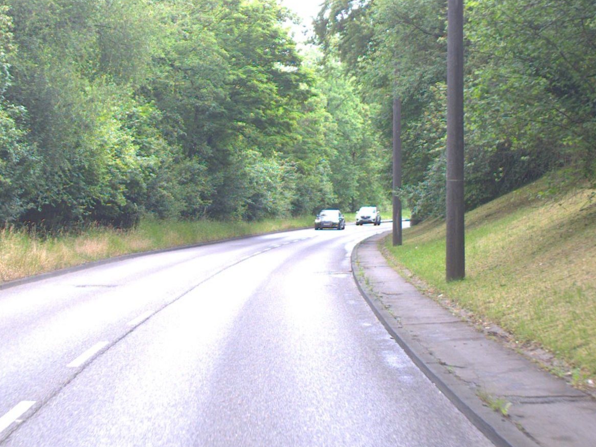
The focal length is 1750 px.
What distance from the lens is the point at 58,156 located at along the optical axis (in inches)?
1738

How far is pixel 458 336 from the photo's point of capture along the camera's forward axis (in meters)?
19.7

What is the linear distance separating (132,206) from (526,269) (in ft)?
109

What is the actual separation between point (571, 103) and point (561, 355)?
14293mm

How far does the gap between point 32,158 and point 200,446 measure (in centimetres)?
3134

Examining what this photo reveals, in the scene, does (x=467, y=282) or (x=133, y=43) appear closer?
(x=467, y=282)

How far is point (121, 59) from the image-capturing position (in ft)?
152

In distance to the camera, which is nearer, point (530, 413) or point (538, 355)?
point (530, 413)

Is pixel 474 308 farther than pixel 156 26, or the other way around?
pixel 156 26

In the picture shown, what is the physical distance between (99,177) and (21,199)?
6.51m

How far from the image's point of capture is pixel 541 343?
18.2 metres

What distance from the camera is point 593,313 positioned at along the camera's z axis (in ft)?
60.2

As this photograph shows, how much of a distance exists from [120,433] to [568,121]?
71.7 feet

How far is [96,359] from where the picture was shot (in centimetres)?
1730

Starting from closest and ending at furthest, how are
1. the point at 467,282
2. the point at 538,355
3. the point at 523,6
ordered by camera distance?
the point at 538,355, the point at 467,282, the point at 523,6

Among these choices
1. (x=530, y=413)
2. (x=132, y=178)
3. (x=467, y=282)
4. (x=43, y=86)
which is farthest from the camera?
(x=132, y=178)

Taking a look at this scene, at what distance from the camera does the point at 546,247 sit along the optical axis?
3185cm

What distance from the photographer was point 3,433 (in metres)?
11.6

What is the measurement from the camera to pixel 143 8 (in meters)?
46.2

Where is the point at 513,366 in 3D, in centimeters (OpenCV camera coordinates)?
(196, 129, 1600)

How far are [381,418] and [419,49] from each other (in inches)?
1701

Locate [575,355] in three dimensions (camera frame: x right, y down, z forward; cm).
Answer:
(257, 121, 1631)

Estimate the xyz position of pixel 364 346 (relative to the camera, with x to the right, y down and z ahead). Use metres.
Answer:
(0.74, 1.36, 19.48)
